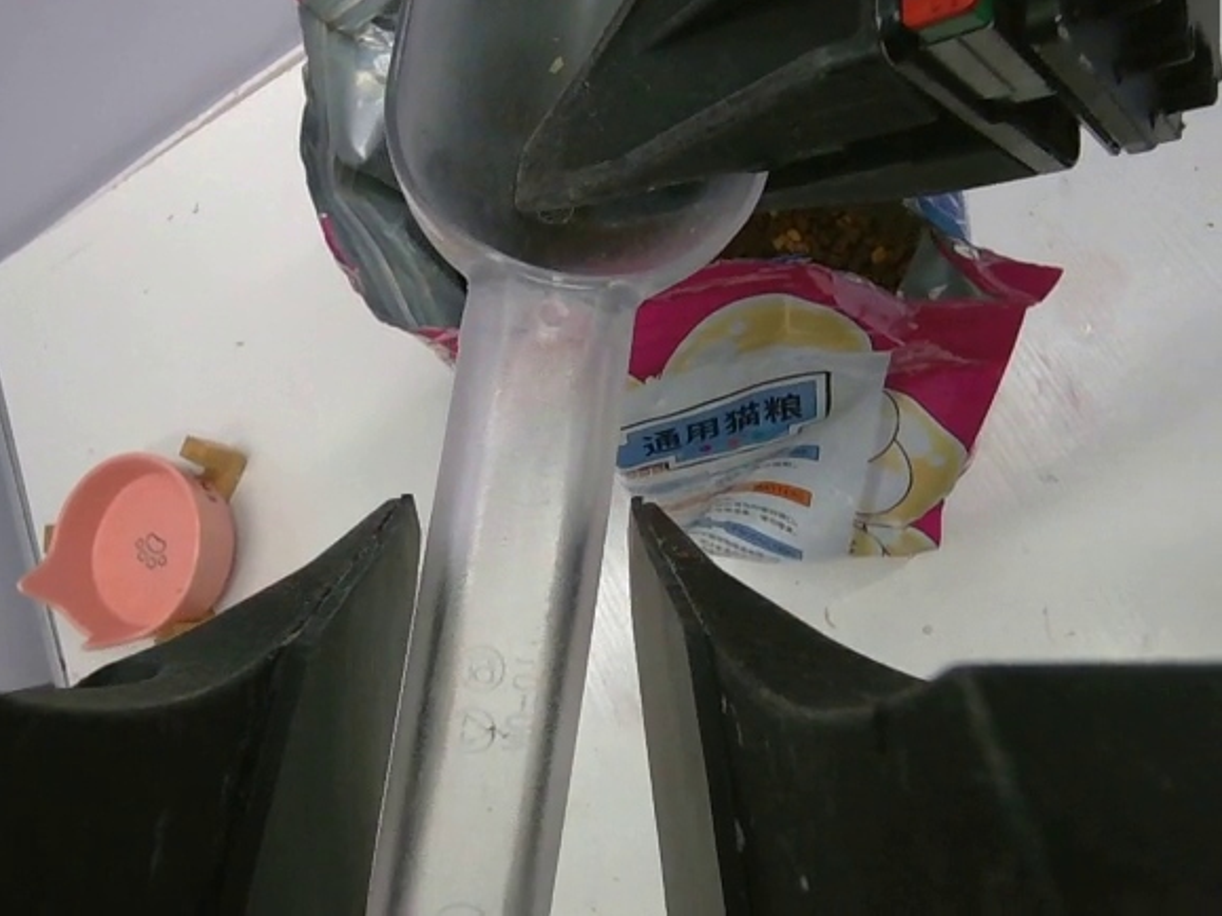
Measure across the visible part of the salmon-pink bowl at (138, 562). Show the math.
True size ≈ 13.1 cm
Edge pixels: (81, 630), (195, 478)
Size in the image = sqrt((195 - 81)^2 + (630 - 478)^2) = 190 px
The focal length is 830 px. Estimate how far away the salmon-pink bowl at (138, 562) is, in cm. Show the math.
Distance from the camera = focal length * true size / size in the image = 830 * 13.1 / 190 = 57.2 cm
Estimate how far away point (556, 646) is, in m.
0.12
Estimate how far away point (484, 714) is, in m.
0.12
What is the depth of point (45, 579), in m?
0.56
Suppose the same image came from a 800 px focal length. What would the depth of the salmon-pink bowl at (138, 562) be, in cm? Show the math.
Distance from the camera = focal length * true size / size in the image = 800 * 13.1 / 190 = 55.2 cm
